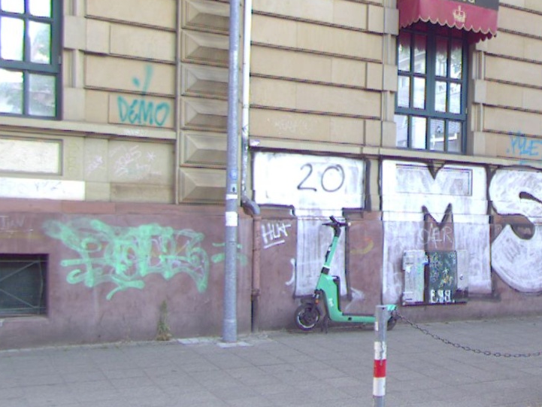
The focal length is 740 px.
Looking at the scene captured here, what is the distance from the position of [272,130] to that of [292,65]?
2.41ft

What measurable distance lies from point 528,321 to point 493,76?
307 centimetres

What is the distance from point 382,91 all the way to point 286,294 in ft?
8.38

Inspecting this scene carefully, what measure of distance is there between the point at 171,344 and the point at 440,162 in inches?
159

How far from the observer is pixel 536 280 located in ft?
31.2

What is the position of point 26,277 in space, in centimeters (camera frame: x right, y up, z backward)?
(-220, -67, -728)

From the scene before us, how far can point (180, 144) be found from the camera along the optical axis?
7.71 metres

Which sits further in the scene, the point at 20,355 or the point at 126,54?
the point at 126,54

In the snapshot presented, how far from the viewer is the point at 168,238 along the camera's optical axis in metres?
7.60

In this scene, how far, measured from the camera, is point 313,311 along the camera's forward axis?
798 centimetres

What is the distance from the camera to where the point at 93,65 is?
7.53m

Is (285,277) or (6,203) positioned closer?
(6,203)

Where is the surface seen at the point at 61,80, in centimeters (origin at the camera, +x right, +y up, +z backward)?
(-190, 109, -740)

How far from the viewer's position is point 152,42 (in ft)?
25.4

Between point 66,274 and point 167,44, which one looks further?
point 167,44

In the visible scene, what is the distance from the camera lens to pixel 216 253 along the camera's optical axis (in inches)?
309

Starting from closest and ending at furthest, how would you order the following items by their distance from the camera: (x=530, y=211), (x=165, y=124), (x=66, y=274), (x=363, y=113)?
(x=66, y=274) → (x=165, y=124) → (x=363, y=113) → (x=530, y=211)

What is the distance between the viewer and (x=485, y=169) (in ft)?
31.0

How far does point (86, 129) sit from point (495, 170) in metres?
5.00

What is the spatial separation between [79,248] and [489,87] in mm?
5283

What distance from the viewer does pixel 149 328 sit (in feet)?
24.6

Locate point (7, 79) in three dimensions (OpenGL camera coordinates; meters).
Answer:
(-2.35, 1.08, -7.37)

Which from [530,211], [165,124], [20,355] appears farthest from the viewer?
[530,211]
